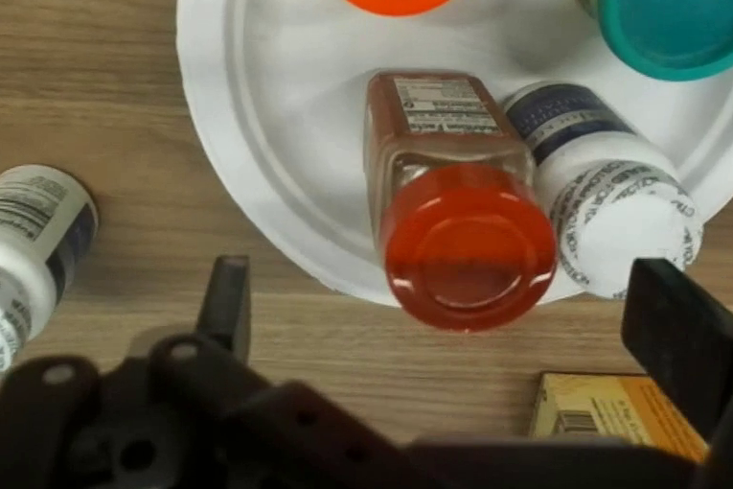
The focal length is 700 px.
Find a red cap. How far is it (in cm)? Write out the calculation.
Pixel: (469, 239)
Edges: (385, 263), (552, 230)
Size in pixels = √((552 - 385)² + (263 - 230)²) = 170 px
Actual size ≈ 4.2 cm
Depth = focal length · actual size / size in pixels = 700 · 4.2 / 170 = 17.3 cm
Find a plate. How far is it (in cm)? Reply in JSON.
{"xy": [281, 49], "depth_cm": 25.9}
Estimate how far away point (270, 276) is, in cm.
30.7
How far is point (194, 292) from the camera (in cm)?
31.1
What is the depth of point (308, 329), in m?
0.319
